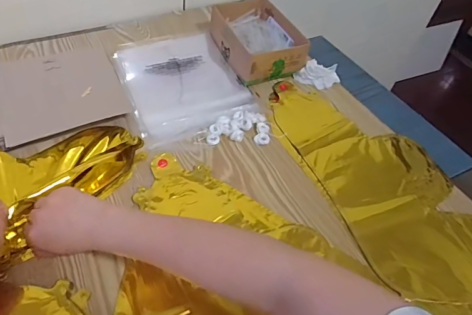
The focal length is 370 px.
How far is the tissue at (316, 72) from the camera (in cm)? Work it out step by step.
Edges: (295, 72), (339, 83)
True span ≈ 8.6 cm
Span in pixels = √((339 - 295)² + (83 - 72)²) = 45 px
Distance = focal length · true span / span in pixels = 370 · 8.6 / 45 = 70.7 cm
